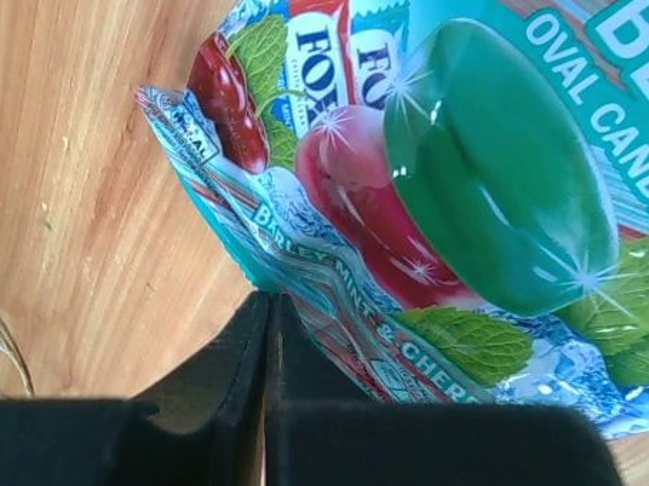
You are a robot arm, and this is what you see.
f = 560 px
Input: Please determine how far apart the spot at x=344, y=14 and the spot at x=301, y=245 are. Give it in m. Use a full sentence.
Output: The distance separating the spot at x=344, y=14 and the spot at x=301, y=245 is roughly 0.054 metres.
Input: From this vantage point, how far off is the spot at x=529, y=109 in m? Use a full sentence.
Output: The range from the camera to the spot at x=529, y=109 is 0.105 metres.
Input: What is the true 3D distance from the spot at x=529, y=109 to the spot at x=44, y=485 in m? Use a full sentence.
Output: In the real scene, the spot at x=529, y=109 and the spot at x=44, y=485 are separated by 0.100 metres, point to point.
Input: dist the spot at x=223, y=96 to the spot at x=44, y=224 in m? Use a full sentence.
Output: The spot at x=223, y=96 and the spot at x=44, y=224 sit about 0.126 metres from each other.
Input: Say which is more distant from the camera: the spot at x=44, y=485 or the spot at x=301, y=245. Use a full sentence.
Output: Of the spot at x=44, y=485 and the spot at x=301, y=245, the more distant from the viewpoint is the spot at x=301, y=245.
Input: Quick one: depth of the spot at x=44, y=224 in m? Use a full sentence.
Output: The spot at x=44, y=224 has a depth from the camera of 0.216 metres.
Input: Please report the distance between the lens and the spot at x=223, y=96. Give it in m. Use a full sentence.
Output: The spot at x=223, y=96 has a depth from the camera of 0.130 metres.
